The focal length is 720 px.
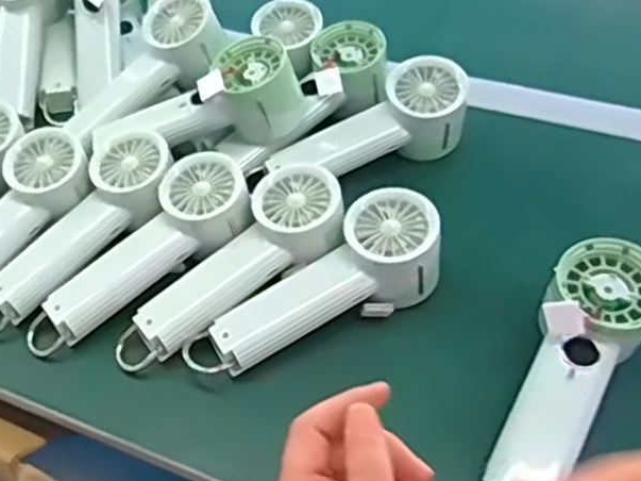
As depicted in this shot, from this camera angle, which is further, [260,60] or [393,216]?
[260,60]

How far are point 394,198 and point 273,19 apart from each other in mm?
241

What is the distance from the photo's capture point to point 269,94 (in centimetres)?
56.0

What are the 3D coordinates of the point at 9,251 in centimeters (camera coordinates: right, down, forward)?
(-23.7, 0.9, 52.0)

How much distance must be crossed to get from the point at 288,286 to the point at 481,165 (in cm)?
24.2

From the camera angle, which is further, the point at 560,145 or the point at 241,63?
the point at 560,145

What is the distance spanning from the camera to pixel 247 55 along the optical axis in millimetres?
579

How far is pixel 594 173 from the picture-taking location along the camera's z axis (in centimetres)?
64.7

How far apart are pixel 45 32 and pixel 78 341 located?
1.105ft

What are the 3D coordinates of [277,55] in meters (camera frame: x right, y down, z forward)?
(-0.035, -0.147, 0.568)

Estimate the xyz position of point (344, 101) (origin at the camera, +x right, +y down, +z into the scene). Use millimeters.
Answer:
(20, -122, 636)

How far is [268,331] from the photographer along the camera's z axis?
49.3 cm

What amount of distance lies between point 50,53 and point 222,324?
14.10 inches

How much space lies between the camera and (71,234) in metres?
0.523

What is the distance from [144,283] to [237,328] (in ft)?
0.271

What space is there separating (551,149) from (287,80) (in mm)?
242

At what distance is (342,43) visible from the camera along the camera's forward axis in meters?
0.643

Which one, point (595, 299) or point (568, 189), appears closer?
point (595, 299)

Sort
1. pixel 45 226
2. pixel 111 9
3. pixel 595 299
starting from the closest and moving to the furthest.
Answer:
pixel 595 299 → pixel 45 226 → pixel 111 9

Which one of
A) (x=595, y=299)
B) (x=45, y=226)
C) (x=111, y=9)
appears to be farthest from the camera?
(x=111, y=9)

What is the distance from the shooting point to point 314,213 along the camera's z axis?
20.01 inches

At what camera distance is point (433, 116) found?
1.915ft

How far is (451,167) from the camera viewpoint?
65.3 centimetres
